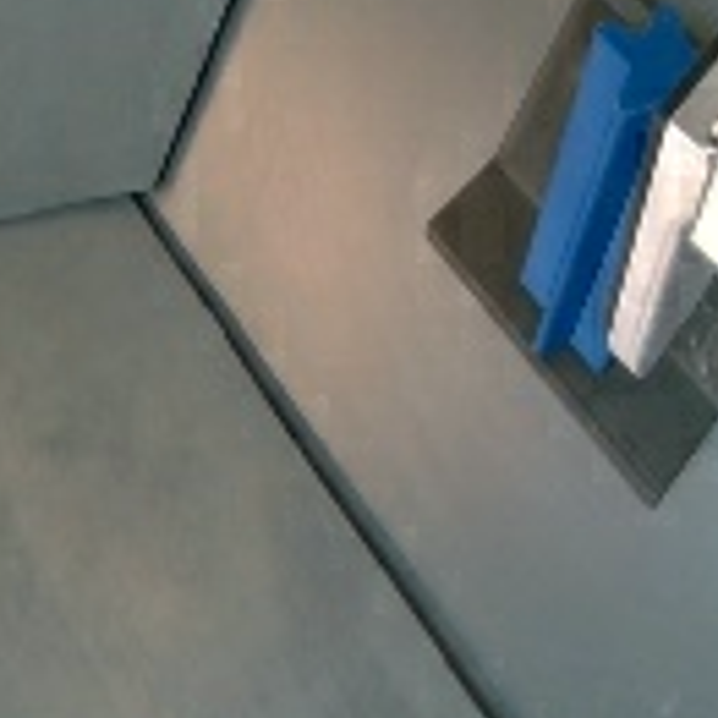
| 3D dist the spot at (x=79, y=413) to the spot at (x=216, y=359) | 7 cm |
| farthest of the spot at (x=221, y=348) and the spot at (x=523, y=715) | the spot at (x=221, y=348) |
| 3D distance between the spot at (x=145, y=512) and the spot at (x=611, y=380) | 23 cm |
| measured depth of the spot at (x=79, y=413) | 44 cm |
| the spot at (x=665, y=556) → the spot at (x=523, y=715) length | 9 cm |
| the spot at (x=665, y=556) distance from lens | 34 cm |
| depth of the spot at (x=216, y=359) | 45 cm |
